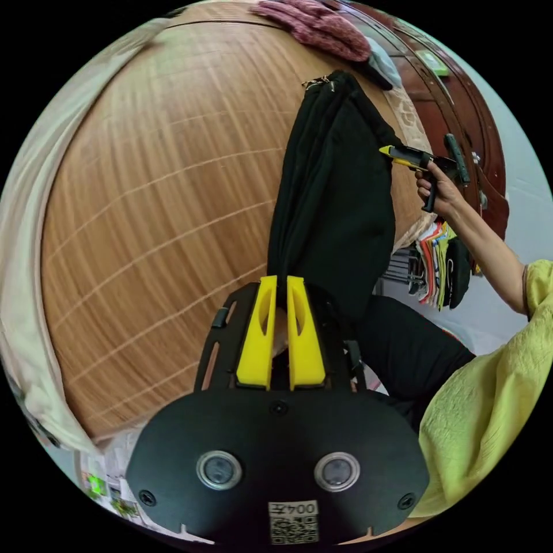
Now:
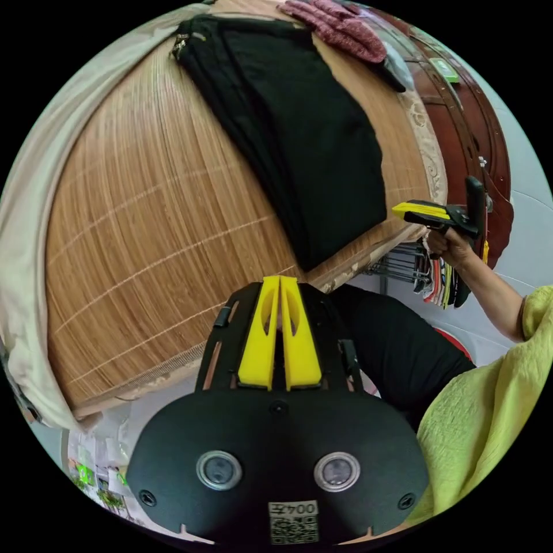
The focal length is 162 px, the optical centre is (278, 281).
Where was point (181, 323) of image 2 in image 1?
[179, 374]
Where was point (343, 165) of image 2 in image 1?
[325, 196]
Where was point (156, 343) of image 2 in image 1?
[161, 389]
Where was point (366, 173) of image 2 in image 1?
[351, 199]
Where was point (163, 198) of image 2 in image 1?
[140, 271]
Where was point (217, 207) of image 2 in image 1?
[193, 273]
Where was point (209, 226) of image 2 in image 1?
[188, 293]
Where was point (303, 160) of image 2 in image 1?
[279, 203]
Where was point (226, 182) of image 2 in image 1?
[198, 245]
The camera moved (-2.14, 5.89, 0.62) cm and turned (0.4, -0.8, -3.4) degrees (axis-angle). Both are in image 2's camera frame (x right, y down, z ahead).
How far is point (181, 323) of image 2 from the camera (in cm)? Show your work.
In image 1: (179, 374)
Lens distortion: too large to triangulate
Estimated depth ~ 14.4 cm
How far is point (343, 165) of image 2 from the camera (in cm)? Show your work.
In image 1: (325, 196)
Lens distortion: too large to triangulate
Estimated depth ~ 18.5 cm
